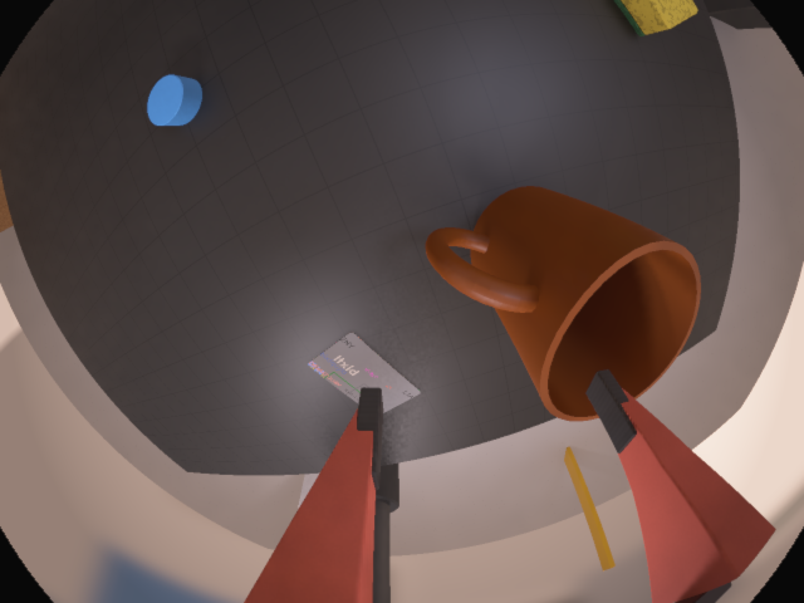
Where does the mug lie vertically with respect to the gripper's line of approach, according to the wrist camera? Tell me briefly.
Answer:
Estimate: 3.7 centimeters up.
How far off is the card from the hand's fingertips? Tell me briefly.
Answer:
Looks like 15.4 centimeters.
Are my fingertips within 30 centimeters of the cylinder?
Answer:
Yes
Does the direction the gripper faces take it within 3 centimeters of the surface at x=524, y=161?
Answer:
No
I need the approach-axis distance from the fingertips to the mug. Tell me briefly.
Answer:
That'd be 1.2 centimeters.
how much to nudge the hand left or right for the mug
Tell me briefly.
Answer:
From here, 1.9 centimeters right.
Do you know how far the fingertips are from the surface at x=248, y=133? Tell me briefly.
Answer:
About 19.2 centimeters.
